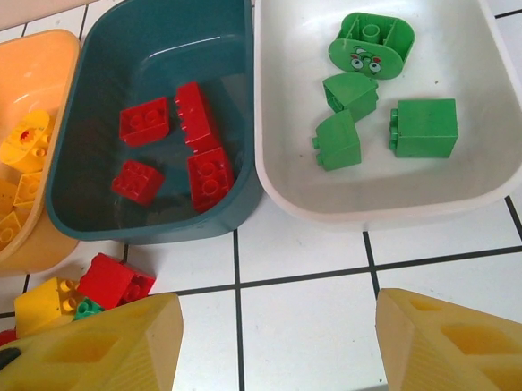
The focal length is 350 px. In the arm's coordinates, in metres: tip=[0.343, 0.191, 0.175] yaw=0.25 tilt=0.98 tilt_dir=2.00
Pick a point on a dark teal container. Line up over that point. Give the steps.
Dark teal container: at (178, 34)
Spot straight below the gripper: (340, 345)
Gap right in the picture ≈ -0.133 m
Gap up in the picture ≈ 0.298 m
Picture right, in the arm's axes = (cos(yaw), sin(yaw)) = (cos(0.25), sin(0.25)) = (0.969, 0.247)
Picture up, in the arm's axes = (-sin(yaw), cos(yaw)) = (-0.247, 0.969)
Move = gap right × picture right + gap up × picture up = -0.133 × (0.969, 0.247) + 0.298 × (-0.247, 0.969) = (-0.202, 0.256) m
Goal = tip + move = (0.343, 0.191) + (-0.202, 0.256) = (0.141, 0.447) m
Distance to move = √((-0.202)² + 0.256²) = 0.326 m
Lined up to begin with (within 0.02 m)? 0.326 ≥ 0.02, so no
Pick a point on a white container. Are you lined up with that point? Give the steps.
White container: at (459, 61)
Spot straight below the gripper: (340, 345)
Gap right in the picture ≈ 0.116 m
Gap up in the picture ≈ 0.197 m
Picture right, in the arm's axes = (cos(yaw), sin(yaw)) = (cos(0.25), sin(0.25)) = (0.969, 0.247)
Picture up, in the arm's axes = (-sin(yaw), cos(yaw)) = (-0.247, 0.969)
Move = gap right × picture right + gap up × picture up = 0.116 × (0.969, 0.247) + 0.197 × (-0.247, 0.969) = (0.064, 0.220) m
Goal = tip + move = (0.343, 0.191) + (0.064, 0.220) = (0.407, 0.411) m
Distance to move = √(0.064² + 0.220²) = 0.229 m
Lined up (within 0.02 m)? 0.229 ≥ 0.02, so no
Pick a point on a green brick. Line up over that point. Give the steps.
Green brick: at (423, 127)
Spot straight below the gripper: (340, 345)
Gap right in the picture ≈ 0.075 m
Gap up in the picture ≈ 0.134 m
Picture right, in the arm's axes = (cos(yaw), sin(yaw)) = (cos(0.25), sin(0.25)) = (0.969, 0.247)
Picture up, in the arm's axes = (-sin(yaw), cos(yaw)) = (-0.247, 0.969)
Move = gap right × picture right + gap up × picture up = 0.075 × (0.969, 0.247) + 0.134 × (-0.247, 0.969) = (0.040, 0.148) m
Goal = tip + move = (0.343, 0.191) + (0.040, 0.148) = (0.383, 0.339) m
Distance to move = √(0.040² + 0.148²) = 0.153 m
Lined up to begin with (within 0.02 m)? 0.153 ≥ 0.02, so no
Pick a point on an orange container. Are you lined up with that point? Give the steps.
Orange container: at (28, 70)
Spot straight below the gripper: (340, 345)
Gap right in the picture ≈ -0.308 m
Gap up in the picture ≈ 0.282 m
Picture right, in the arm's axes = (cos(yaw), sin(yaw)) = (cos(0.25), sin(0.25)) = (0.969, 0.247)
Picture up, in the arm's axes = (-sin(yaw), cos(yaw)) = (-0.247, 0.969)
Move = gap right × picture right + gap up × picture up = -0.308 × (0.969, 0.247) + 0.282 × (-0.247, 0.969) = (-0.368, 0.197) m
Goal = tip + move = (0.343, 0.191) + (-0.368, 0.197) = (-0.025, 0.388) m
Distance to move = √((-0.368)² + 0.197²) = 0.417 m
Lined up (within 0.02 m)? 0.417 ≥ 0.02, so no
